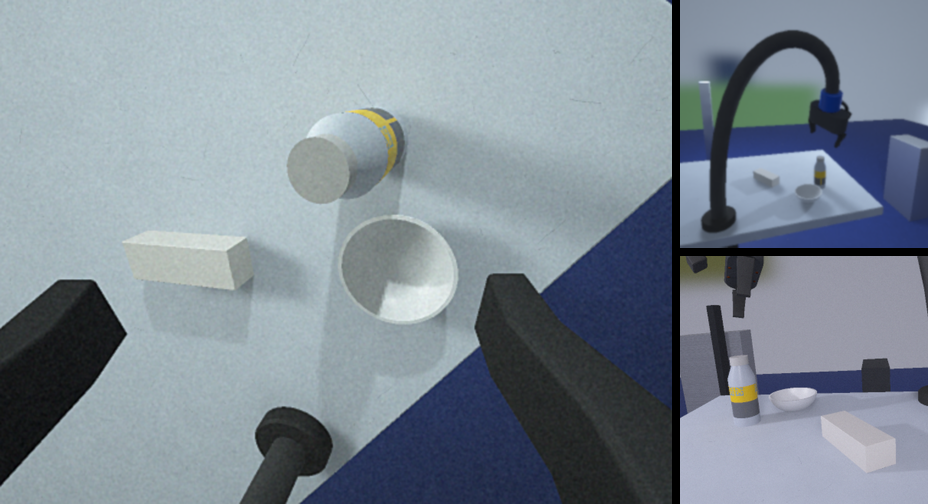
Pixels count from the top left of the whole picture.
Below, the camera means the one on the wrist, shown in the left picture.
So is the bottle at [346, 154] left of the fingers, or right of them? Right, that's it.
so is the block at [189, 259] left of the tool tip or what Yes
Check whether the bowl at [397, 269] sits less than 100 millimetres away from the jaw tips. No
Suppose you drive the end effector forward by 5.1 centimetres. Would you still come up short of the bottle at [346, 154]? Yes
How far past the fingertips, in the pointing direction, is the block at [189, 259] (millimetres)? 184 millimetres or so.
